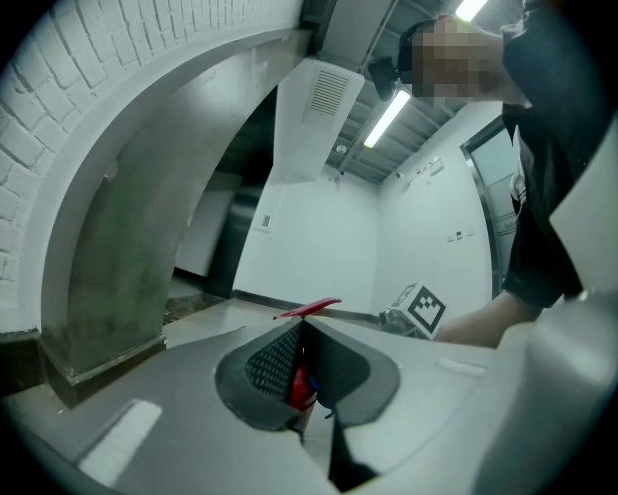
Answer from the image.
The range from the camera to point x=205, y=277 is 260.2 cm.
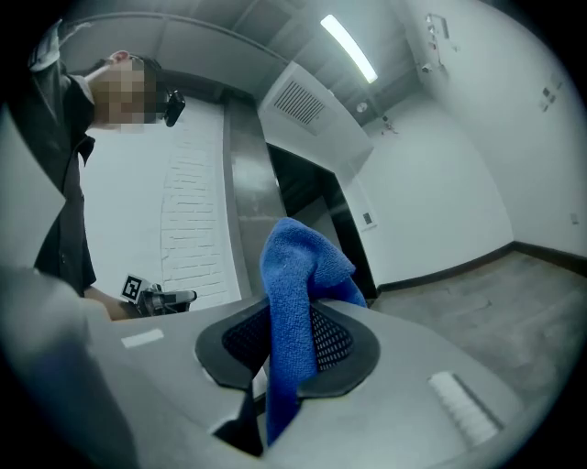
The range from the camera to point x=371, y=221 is 237.7 cm.
